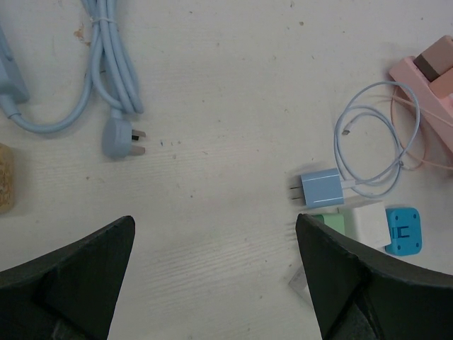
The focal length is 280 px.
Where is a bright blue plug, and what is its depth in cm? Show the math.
Location: (405, 224)
Edge pixels: (403, 207), (403, 255)
Span in the image = 255 - 207 = 48 px
Physical span: about 6.4 cm
Distance = focal length * physical span / span in the image = 280 * 6.4 / 48 = 37.3 cm
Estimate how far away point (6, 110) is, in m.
0.220
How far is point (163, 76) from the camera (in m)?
0.294
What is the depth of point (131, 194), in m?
0.272
